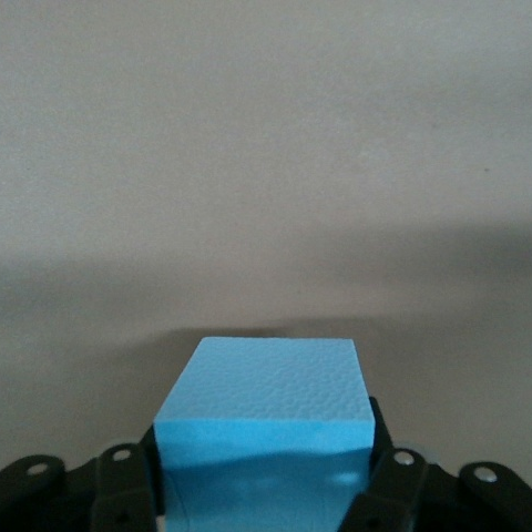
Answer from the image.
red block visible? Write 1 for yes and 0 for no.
0
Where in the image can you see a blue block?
<266, 427>
